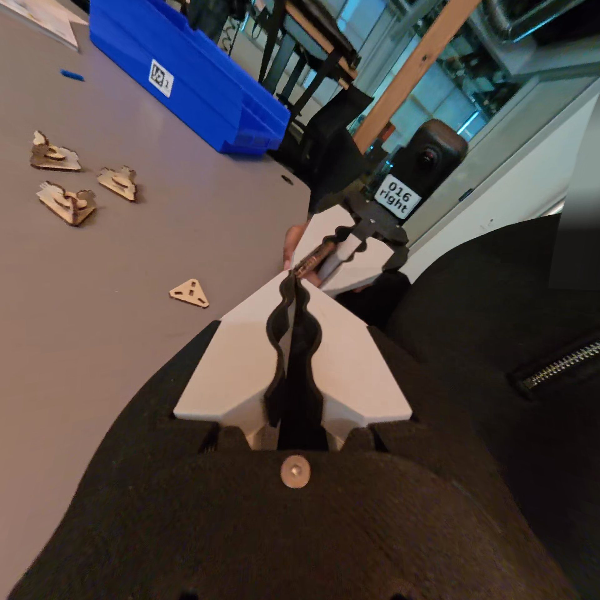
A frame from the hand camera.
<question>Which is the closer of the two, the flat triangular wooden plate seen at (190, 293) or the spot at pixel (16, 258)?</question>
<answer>the spot at pixel (16, 258)</answer>
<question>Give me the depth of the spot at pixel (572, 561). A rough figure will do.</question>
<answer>0.12 meters</answer>
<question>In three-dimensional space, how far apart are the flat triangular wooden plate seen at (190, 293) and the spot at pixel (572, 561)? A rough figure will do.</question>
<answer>0.26 meters</answer>
